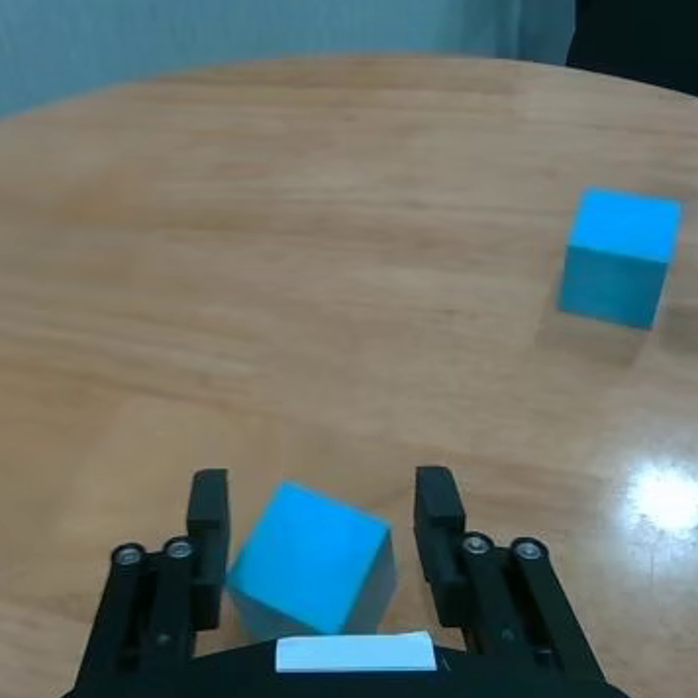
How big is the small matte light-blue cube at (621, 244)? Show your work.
Physical size ~ 4.1 cm
Edges: (604, 318), (634, 194)
Apparent size = sqrt((634 - 604)**2 + (318 - 194)**2) = 128 px
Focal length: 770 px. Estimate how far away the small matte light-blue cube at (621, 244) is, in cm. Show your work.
Depth = focal length * physical size / apparent size = 770 * 4.1 / 128 = 24.7 cm
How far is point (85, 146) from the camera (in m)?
0.382
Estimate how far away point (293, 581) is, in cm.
17.6
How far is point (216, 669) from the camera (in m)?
0.104
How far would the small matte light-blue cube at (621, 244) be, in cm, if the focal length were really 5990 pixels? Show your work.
Depth = focal length * physical size / apparent size = 5990 * 4.1 / 128 = 191.9 cm
